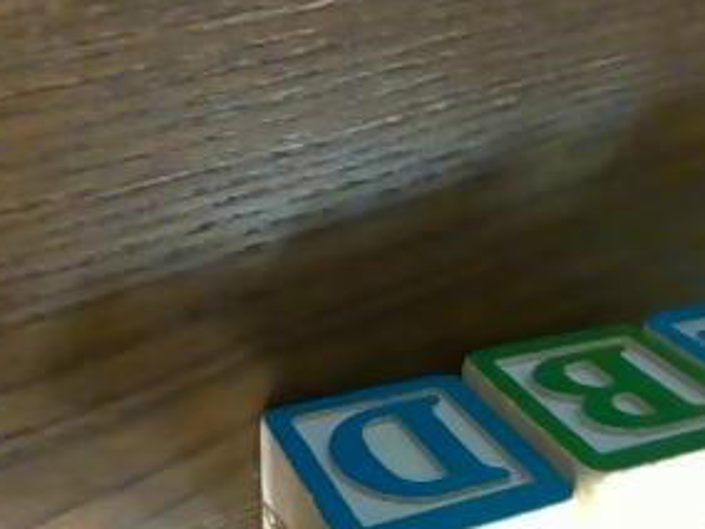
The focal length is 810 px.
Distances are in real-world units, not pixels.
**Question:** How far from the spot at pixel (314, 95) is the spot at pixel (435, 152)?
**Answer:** 0.020m

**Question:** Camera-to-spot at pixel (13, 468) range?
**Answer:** 0.092m

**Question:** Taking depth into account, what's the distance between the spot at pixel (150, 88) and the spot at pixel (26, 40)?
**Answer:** 0.013m

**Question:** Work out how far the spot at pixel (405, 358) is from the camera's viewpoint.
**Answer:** 0.116m

